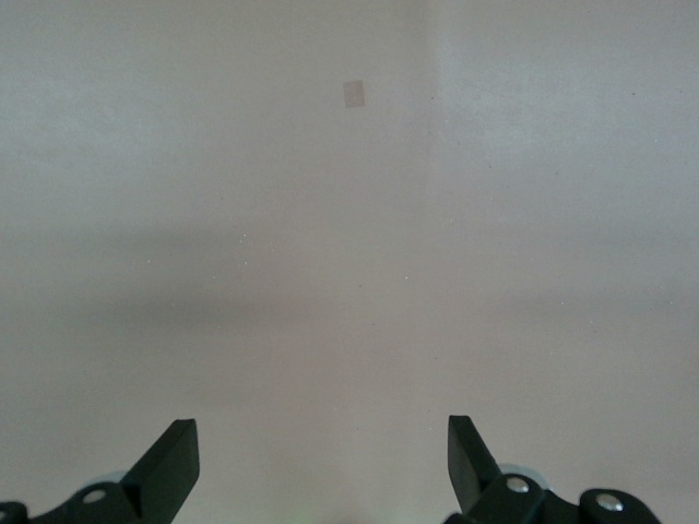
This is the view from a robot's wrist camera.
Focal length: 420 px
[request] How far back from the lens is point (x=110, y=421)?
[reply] 60.9 cm, roughly.
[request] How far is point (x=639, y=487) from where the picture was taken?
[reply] It's roughly 66.4 cm from the lens.
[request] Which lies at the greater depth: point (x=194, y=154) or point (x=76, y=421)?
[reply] It's point (x=76, y=421).
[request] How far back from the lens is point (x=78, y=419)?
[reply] Looks like 60.6 cm.
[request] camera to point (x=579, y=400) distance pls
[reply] It's about 62.2 cm away.
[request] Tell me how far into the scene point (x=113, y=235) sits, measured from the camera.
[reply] About 54.2 cm.
